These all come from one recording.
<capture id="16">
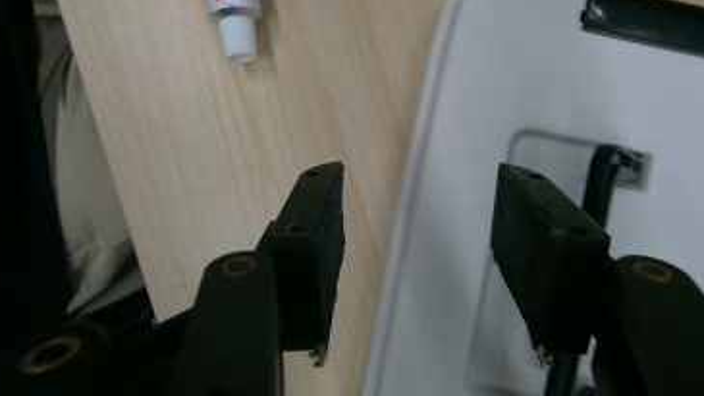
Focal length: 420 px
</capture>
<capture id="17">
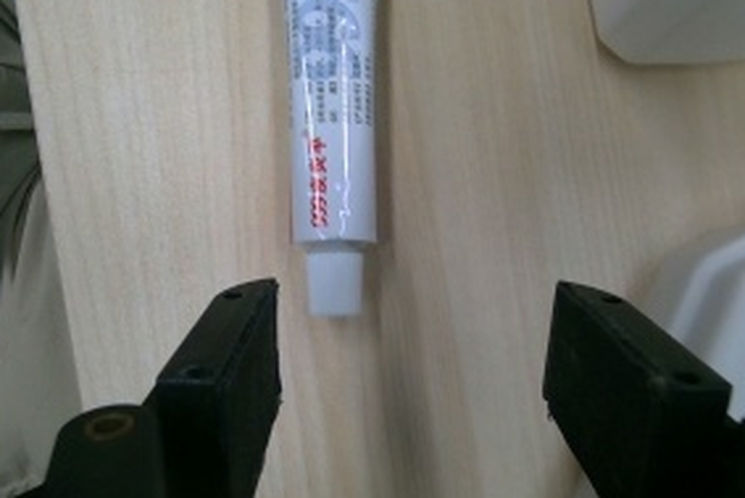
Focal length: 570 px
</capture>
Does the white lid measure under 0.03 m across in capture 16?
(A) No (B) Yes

(B)

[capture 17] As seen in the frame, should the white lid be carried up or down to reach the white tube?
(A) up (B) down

(A)

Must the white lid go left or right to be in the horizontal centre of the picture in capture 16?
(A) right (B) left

(A)

